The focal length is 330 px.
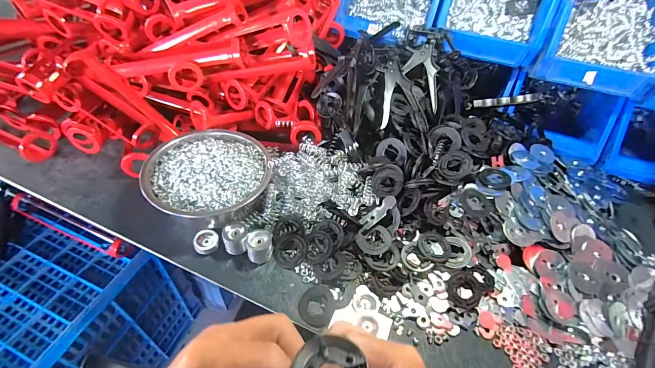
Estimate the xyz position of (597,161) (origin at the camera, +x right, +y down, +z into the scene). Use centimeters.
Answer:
(55.6, -4.6, 67.4)

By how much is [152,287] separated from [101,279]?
4.47 inches

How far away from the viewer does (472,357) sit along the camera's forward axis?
1.357 feet

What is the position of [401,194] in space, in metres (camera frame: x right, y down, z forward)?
(0.112, 0.017, 0.498)

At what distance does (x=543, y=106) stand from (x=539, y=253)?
51.8 centimetres

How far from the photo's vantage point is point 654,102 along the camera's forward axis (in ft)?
1.915

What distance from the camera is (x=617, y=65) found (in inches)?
23.29

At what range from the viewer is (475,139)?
21.29 inches

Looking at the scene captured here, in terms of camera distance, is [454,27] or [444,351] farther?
[454,27]

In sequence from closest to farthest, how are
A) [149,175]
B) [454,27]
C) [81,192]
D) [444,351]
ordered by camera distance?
[444,351]
[149,175]
[81,192]
[454,27]

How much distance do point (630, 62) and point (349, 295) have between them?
65.5 cm

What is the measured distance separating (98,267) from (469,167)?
712mm

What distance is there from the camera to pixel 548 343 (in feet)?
1.402

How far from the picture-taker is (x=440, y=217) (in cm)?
50.2

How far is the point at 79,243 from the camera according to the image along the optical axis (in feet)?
2.246

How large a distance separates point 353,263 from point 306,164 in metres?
0.166

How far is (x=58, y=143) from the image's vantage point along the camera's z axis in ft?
1.959

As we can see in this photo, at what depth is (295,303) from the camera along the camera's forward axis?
439mm

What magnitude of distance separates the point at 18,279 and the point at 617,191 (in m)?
1.187

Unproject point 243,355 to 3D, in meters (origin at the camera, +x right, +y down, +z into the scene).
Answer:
(-0.050, 0.101, 0.192)

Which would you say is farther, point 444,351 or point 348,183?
point 348,183

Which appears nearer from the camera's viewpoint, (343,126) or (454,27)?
(343,126)

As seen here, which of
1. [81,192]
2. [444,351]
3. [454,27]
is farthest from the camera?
[454,27]
